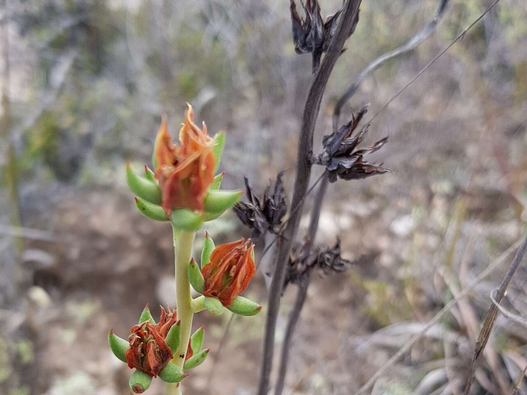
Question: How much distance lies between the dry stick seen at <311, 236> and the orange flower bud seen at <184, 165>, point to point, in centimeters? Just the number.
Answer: 5.6

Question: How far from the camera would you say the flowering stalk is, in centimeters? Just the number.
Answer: 12.4

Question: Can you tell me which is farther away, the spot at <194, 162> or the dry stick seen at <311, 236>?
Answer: dry stick seen at <311, 236>

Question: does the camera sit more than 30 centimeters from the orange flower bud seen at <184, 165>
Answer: No.

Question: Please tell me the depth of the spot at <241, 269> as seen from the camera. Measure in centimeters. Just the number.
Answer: 12.1

